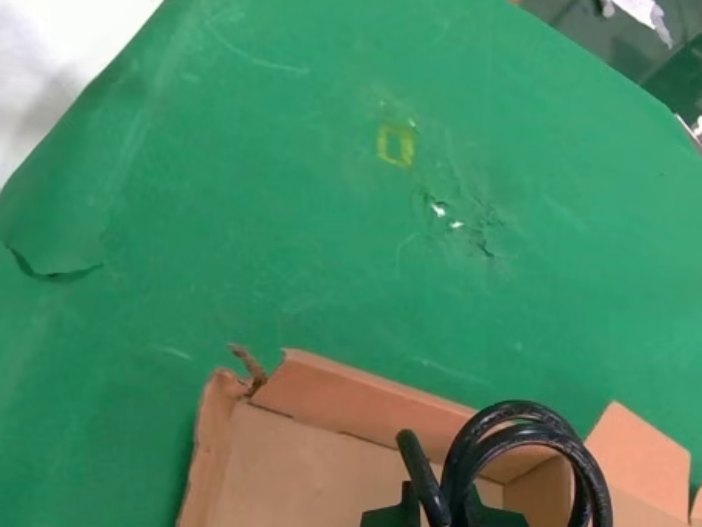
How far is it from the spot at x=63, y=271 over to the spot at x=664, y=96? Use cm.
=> Around 319.1cm.
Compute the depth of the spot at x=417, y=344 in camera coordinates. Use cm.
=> It's about 39.2cm away.
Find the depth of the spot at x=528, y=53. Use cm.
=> That's 64.0cm.
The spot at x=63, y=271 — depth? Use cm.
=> I'd say 28.4cm.
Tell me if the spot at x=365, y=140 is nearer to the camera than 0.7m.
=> yes
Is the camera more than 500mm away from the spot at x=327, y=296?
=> no
